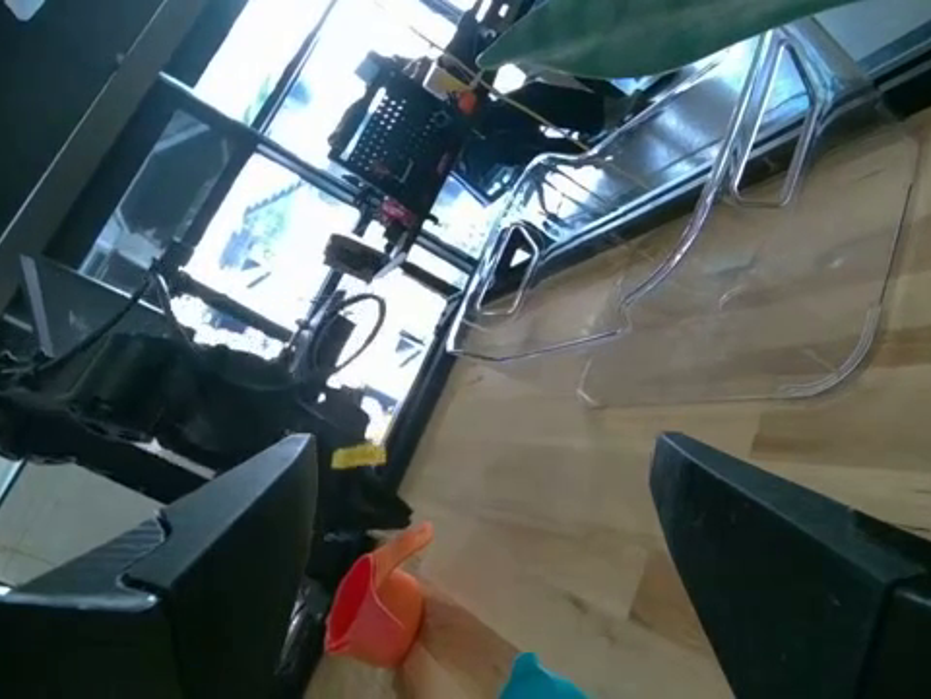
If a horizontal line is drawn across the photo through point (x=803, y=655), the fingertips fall above it.
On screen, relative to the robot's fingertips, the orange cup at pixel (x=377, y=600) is lower.
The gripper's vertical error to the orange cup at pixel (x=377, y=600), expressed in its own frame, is 32 cm down.
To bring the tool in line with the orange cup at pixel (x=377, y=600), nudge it left.
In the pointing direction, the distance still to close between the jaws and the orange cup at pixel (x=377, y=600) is 31 cm.
